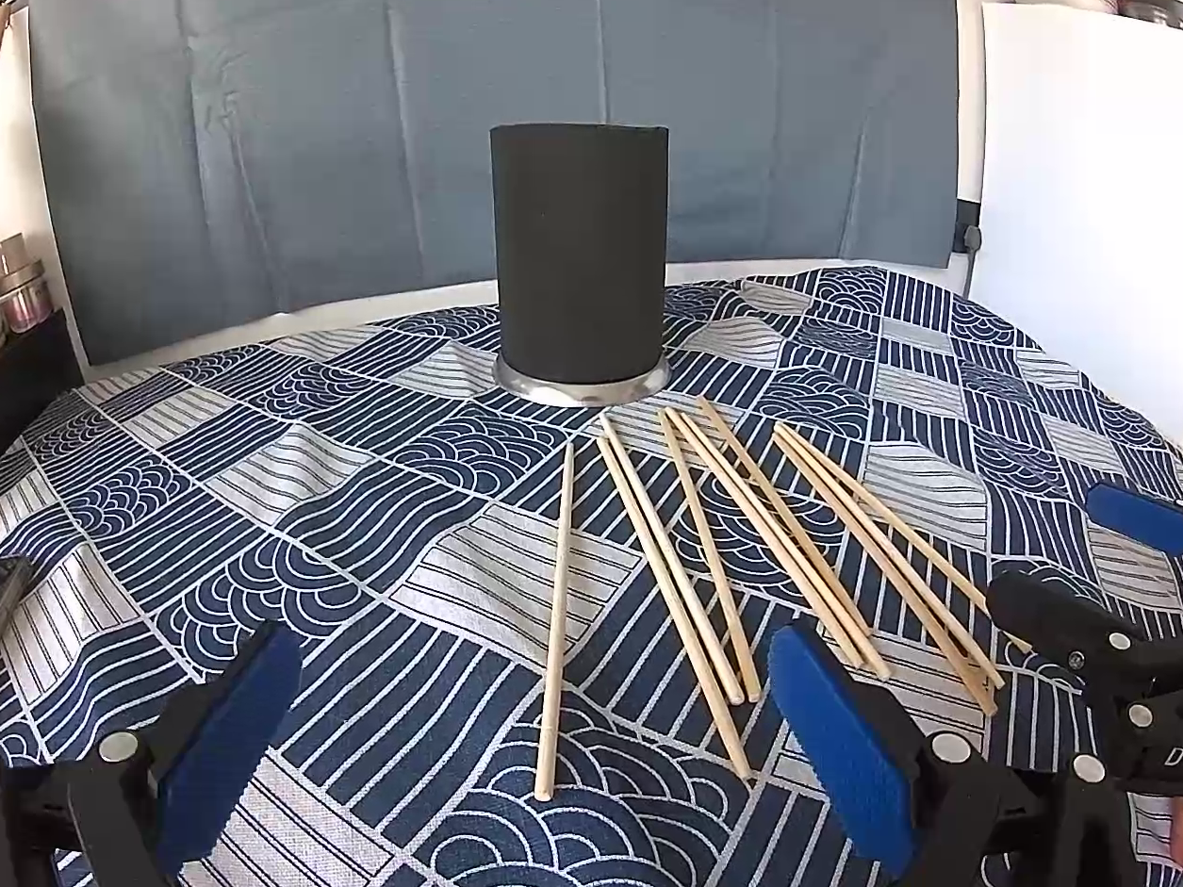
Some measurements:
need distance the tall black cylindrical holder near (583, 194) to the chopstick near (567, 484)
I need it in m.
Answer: I get 0.155m.
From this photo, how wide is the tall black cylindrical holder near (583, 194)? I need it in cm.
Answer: About 10.0cm across.
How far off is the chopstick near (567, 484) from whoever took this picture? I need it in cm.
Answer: Around 27.0cm.
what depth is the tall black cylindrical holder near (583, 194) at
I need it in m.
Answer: Approximately 0.288m.
